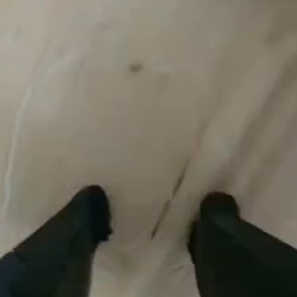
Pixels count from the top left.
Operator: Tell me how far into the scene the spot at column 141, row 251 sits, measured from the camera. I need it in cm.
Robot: Approximately 9.6 cm
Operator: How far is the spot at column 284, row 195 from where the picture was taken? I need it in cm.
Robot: Approximately 9.2 cm
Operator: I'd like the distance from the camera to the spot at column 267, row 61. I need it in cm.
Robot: Approximately 8.6 cm
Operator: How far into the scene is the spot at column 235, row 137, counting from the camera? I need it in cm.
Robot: Approximately 8.9 cm
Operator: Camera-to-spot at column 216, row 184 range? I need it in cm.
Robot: Approximately 9.2 cm
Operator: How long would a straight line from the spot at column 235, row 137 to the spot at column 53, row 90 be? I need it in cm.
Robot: Approximately 3.8 cm
